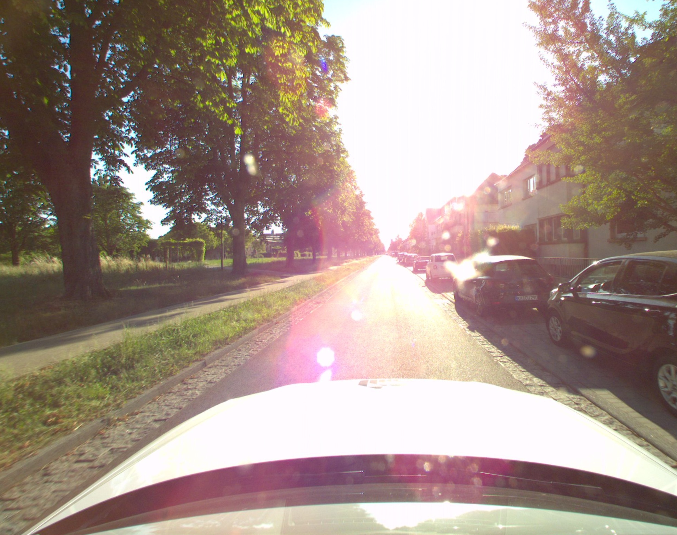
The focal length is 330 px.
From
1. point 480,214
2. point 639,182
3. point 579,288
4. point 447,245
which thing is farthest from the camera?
point 447,245

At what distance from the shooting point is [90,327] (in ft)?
25.4

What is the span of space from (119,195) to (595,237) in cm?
2091

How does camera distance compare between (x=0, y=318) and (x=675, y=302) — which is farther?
(x=0, y=318)

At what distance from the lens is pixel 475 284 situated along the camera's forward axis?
8.01 metres

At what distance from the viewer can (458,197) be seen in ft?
146

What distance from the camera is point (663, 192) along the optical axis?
6941 mm

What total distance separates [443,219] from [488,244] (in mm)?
32088

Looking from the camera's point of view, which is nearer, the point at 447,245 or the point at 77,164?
the point at 77,164

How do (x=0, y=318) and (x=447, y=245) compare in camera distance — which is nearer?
(x=0, y=318)

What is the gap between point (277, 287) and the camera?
15.5 metres

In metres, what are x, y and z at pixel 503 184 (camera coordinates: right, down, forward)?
(13.20, -6.52, 24.68)

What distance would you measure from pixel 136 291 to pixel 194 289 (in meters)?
1.71

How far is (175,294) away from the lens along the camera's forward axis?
12.0 meters

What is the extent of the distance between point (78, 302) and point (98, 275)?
1.11 meters

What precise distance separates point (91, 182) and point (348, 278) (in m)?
13.5

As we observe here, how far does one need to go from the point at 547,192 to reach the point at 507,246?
3.50 m

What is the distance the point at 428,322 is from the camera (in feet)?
24.3

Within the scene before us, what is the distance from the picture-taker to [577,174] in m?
7.68

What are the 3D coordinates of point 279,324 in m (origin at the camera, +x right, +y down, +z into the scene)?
(-1.35, 1.33, 8.27)

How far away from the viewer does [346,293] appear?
13662 mm

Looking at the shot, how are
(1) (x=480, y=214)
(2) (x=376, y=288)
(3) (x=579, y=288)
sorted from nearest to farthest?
(3) (x=579, y=288) < (2) (x=376, y=288) < (1) (x=480, y=214)

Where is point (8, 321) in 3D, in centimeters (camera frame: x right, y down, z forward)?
(-659, 105, 775)
